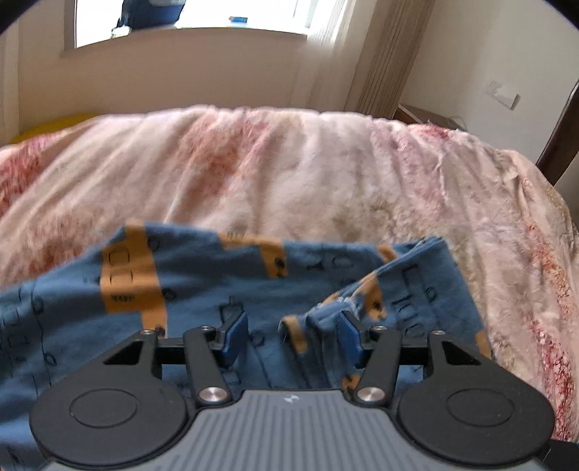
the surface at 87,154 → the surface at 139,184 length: 9.0 centimeters.
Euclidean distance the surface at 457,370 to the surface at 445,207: 28.5 centimeters.
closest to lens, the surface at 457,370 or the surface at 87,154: The surface at 457,370.
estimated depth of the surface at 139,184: 21.4 centimeters.
